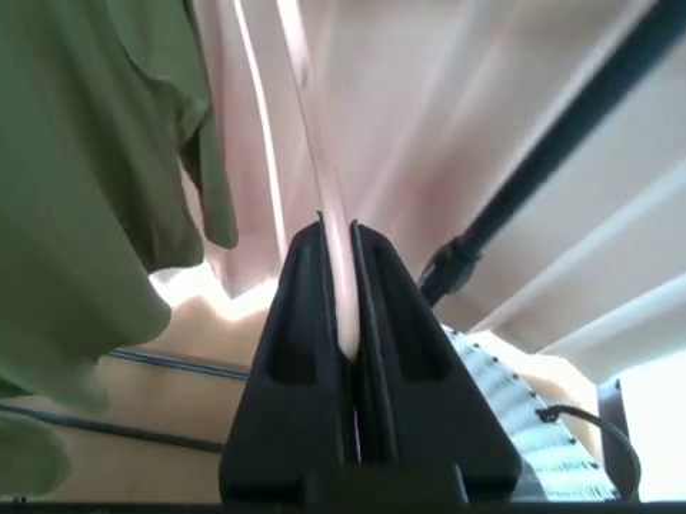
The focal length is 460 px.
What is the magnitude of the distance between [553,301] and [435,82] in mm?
664

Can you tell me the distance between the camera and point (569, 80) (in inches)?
20.51

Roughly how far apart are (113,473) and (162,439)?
0.345ft

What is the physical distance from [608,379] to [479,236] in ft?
3.401

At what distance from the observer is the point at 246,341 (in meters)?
1.008

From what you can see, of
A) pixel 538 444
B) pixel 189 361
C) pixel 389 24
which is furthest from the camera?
pixel 189 361

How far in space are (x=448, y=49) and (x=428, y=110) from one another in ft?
0.299

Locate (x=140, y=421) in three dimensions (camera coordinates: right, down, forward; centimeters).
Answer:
(-40.1, 32.7, 89.0)

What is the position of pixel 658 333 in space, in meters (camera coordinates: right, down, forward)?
(0.631, 0.154, 0.986)

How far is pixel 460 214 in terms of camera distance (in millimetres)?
771

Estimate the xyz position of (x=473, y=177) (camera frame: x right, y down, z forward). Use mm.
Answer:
(186, -114, 686)

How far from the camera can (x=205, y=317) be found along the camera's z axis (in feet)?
3.286

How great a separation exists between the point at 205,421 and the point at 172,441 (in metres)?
0.073

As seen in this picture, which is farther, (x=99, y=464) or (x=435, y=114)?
(x=99, y=464)

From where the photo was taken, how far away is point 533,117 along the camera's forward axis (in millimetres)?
573

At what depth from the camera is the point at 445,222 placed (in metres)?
0.796

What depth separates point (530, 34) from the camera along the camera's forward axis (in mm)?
468

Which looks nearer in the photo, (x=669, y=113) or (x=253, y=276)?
(x=669, y=113)

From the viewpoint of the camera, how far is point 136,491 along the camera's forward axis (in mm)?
844

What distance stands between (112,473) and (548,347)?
103.7cm

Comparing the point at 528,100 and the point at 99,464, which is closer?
the point at 528,100

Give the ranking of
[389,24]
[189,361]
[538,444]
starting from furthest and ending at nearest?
[189,361]
[538,444]
[389,24]

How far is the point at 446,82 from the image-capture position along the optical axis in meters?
0.533
